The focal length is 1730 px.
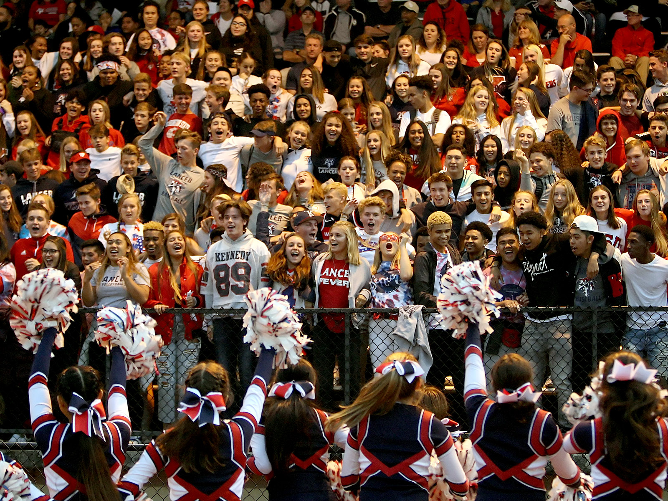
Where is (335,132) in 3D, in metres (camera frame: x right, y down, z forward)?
(0.01, -1.17, 17.13)

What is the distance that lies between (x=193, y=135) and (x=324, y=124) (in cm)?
137

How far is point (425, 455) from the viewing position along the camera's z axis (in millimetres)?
8030

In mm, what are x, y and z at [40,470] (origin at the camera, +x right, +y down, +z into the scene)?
(-2167, 1625, 12766)

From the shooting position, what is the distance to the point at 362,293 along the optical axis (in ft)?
42.4

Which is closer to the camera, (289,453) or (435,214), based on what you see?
(289,453)

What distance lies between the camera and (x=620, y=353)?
7569 millimetres

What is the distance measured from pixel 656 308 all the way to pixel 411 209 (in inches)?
202

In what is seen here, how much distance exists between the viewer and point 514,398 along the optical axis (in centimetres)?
790

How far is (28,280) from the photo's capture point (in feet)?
28.9

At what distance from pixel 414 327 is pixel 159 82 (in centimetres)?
1073

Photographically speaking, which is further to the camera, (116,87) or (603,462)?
(116,87)

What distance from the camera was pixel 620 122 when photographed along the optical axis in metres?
18.6

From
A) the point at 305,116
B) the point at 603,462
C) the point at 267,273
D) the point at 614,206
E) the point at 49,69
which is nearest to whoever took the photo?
the point at 603,462

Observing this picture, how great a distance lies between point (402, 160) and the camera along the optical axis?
16529 mm

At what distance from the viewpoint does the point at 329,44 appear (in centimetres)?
2142

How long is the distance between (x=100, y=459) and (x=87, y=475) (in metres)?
0.10

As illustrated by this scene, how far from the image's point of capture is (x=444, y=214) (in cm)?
1368

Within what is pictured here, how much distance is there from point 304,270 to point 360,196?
8.52 ft

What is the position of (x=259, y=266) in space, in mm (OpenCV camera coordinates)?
(-598, 128, 13807)

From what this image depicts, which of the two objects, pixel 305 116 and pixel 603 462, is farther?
pixel 305 116

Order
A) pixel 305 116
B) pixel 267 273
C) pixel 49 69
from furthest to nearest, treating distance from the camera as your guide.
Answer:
1. pixel 49 69
2. pixel 305 116
3. pixel 267 273

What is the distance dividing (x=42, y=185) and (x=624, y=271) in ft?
22.6
